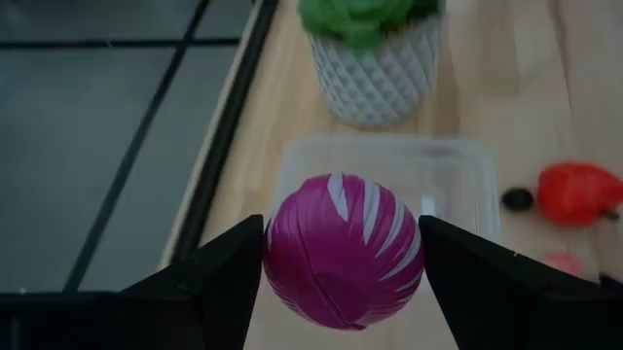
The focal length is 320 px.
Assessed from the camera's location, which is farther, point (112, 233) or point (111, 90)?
point (111, 90)

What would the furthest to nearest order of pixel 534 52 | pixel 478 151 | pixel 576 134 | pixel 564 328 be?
pixel 534 52 → pixel 576 134 → pixel 478 151 → pixel 564 328

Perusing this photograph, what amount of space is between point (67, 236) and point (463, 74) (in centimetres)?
162.5

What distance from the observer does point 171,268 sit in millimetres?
68

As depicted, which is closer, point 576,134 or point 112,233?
point 576,134

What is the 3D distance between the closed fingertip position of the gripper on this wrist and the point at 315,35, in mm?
215

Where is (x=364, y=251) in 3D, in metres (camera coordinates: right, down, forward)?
(0.015, 0.021, 0.091)

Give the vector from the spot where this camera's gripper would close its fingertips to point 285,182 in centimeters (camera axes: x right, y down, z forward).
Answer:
(-3.5, -1.5, 16.9)

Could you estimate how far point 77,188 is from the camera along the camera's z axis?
1.469 m

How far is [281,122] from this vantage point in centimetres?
40.9

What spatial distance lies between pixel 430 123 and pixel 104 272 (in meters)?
1.377

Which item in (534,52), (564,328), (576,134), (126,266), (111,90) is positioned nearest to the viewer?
(564,328)

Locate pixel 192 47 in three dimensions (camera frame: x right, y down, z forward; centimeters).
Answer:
(-70.9, -76.4, 183.3)

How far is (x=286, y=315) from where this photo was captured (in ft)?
0.979

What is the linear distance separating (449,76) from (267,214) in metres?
0.281

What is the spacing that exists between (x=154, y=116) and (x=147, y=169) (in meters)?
0.324

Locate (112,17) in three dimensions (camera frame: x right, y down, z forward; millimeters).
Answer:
(-1411, -1121, 2188)

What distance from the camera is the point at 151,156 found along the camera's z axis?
1480mm

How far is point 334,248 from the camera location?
0.299 ft

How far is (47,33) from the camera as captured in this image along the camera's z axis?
225.4 cm

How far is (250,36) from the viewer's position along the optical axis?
18.61 inches

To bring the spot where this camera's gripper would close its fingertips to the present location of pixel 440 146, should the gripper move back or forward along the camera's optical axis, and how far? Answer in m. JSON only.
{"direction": "forward", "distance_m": 0.150}

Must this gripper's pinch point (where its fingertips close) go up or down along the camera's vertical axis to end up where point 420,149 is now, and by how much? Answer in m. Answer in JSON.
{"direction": "up", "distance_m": 0.043}

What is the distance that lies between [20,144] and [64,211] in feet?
2.094

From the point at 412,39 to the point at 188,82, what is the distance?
1637 mm

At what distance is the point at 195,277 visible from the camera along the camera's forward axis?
64mm

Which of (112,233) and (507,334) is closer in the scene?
(507,334)
